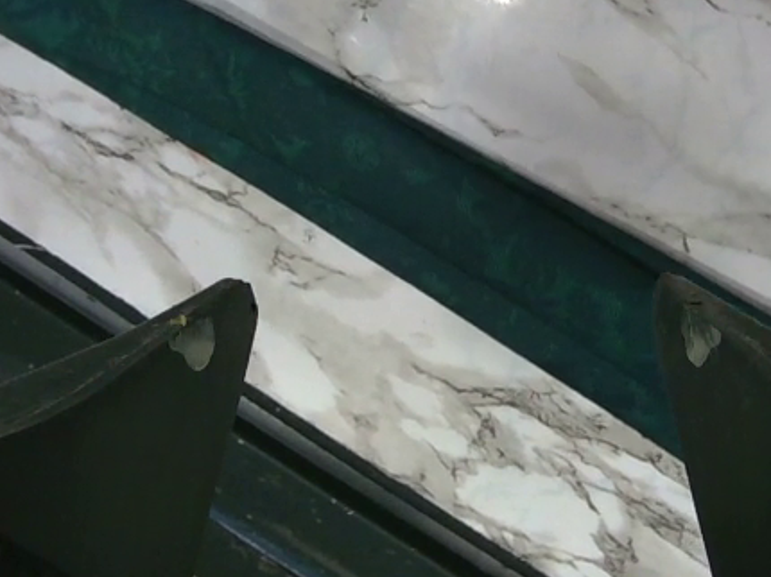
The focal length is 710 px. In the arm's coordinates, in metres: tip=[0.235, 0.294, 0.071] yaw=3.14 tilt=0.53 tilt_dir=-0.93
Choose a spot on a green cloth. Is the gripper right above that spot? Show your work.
Green cloth: at (542, 276)
Spot straight below the gripper: (520, 189)
Offset right in the picture ~ 0.007 m
Offset up in the picture ~ -0.026 m
Picture right, in the arm's axes = (cos(yaw), sin(yaw)) = (cos(3.14), sin(3.14)) = (-1.000, 0.002)
Picture up, in the arm's axes = (-sin(yaw), cos(yaw)) = (-0.002, -1.000)
Move = offset right * picture right + offset up * picture up = 0.007 * (-1.000, 0.002) + (-0.026) * (-0.002, -1.000) = (-0.007, 0.026) m
Goal = tip + move = (0.235, 0.294) + (-0.007, 0.026) = (0.228, 0.320) m
Distance to move = sqrt((-0.007)**2 + 0.026**2) = 0.027 m
Lined up (within 0.02 m)? 0.027 >= 0.02, so no
